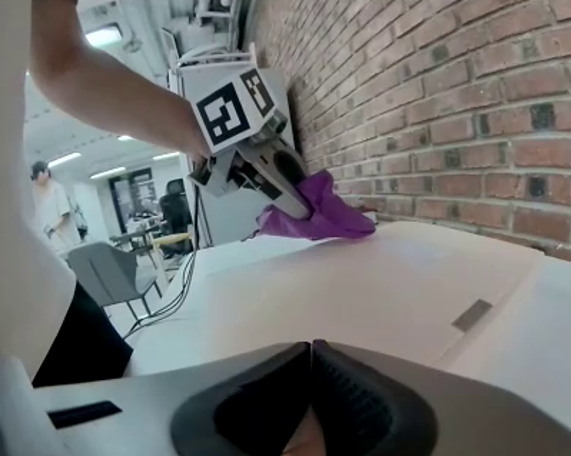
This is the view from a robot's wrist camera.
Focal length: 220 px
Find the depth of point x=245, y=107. Depth: 0.203m.
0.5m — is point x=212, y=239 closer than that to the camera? no
